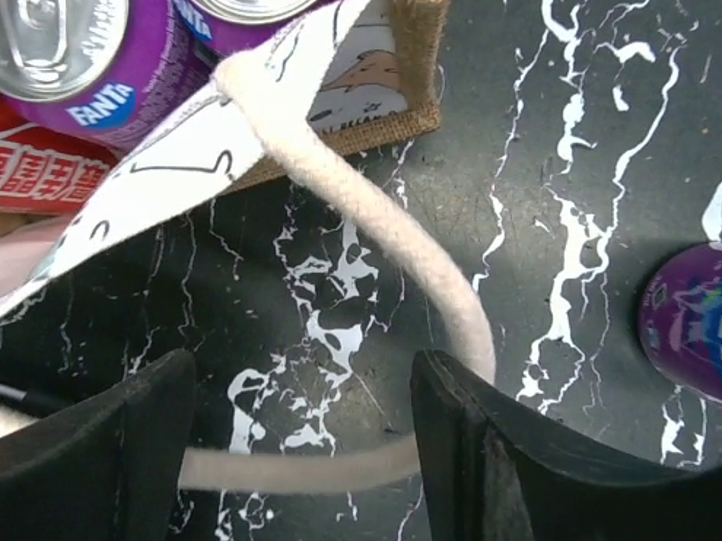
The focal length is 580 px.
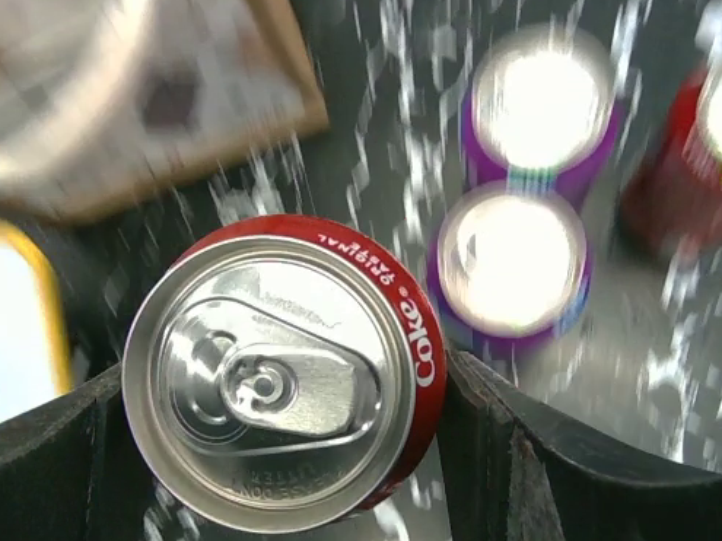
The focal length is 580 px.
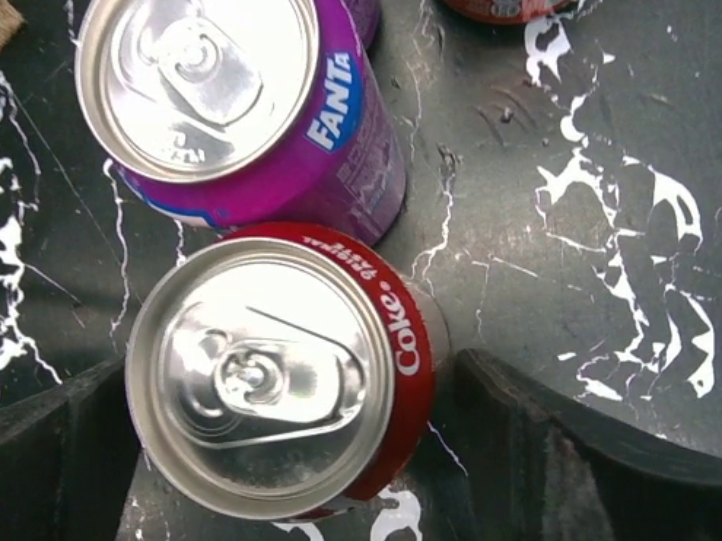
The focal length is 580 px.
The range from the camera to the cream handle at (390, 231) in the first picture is 5.5 inches.
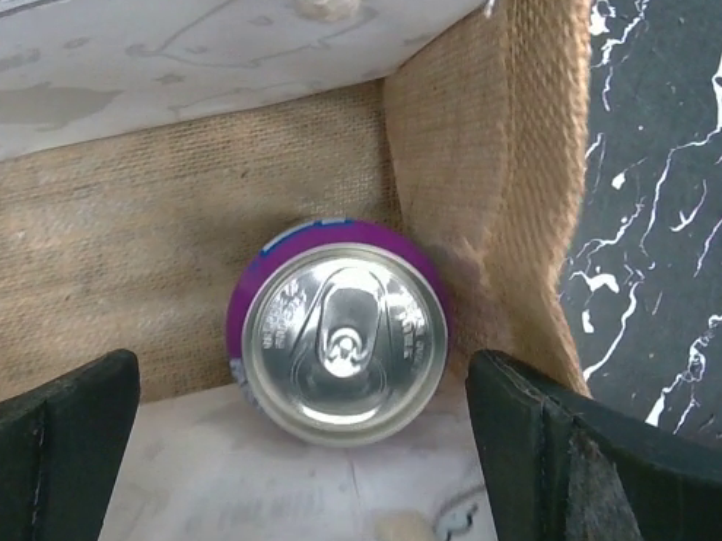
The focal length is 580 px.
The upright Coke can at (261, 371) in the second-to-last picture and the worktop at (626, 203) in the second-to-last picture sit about 6.3 inches from each other.
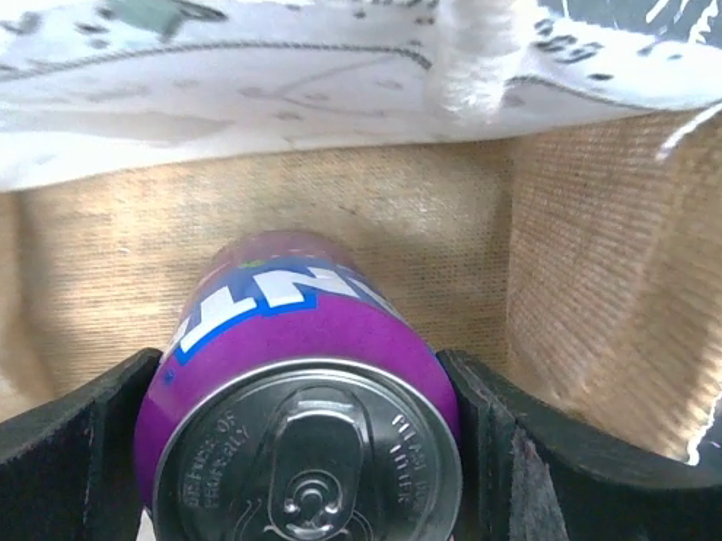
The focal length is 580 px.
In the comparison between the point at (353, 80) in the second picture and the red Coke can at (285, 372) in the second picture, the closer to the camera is the red Coke can at (285, 372) in the second picture.
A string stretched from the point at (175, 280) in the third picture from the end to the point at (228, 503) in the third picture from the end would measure 1.7 inches.
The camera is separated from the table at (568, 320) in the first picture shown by 10.3 inches.
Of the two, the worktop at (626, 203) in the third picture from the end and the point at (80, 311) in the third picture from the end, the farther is the point at (80, 311) in the third picture from the end.
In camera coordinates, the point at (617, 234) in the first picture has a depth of 10.2 inches.
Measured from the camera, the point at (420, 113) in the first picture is 10.1 inches away.
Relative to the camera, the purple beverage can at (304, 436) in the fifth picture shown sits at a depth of 3.8 inches.
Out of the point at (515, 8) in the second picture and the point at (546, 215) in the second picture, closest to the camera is the point at (546, 215) in the second picture.
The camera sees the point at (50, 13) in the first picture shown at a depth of 6.3 inches.
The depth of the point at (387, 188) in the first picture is 10.5 inches.
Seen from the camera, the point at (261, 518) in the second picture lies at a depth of 3.9 inches.
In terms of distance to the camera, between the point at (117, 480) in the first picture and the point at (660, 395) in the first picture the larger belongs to the point at (660, 395) in the first picture.
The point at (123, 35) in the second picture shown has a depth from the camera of 10.4 inches.
